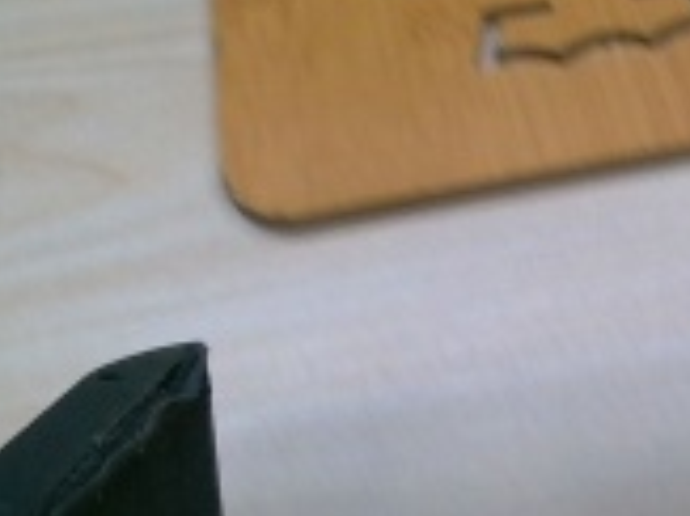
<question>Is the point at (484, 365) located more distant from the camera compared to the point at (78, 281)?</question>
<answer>no</answer>
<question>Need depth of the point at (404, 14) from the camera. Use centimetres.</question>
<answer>About 18.3 centimetres.</answer>
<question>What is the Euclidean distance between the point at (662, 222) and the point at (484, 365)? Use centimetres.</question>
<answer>The distance is about 4.0 centimetres.</answer>
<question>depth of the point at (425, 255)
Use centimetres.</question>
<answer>Its depth is about 15.5 centimetres.</answer>
